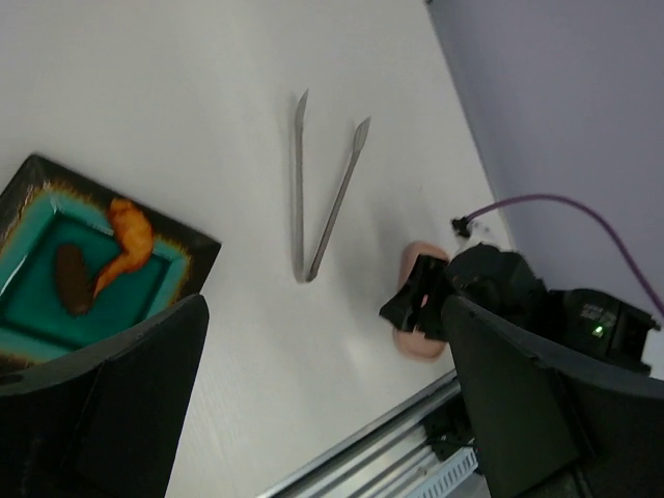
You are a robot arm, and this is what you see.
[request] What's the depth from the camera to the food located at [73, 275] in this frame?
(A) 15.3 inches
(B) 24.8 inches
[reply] (A)
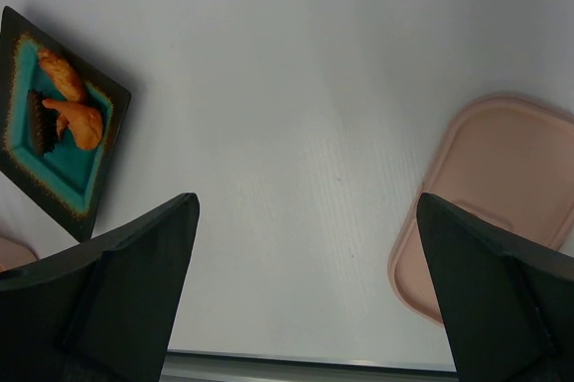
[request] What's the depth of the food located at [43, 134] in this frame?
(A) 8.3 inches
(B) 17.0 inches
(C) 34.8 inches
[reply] (B)
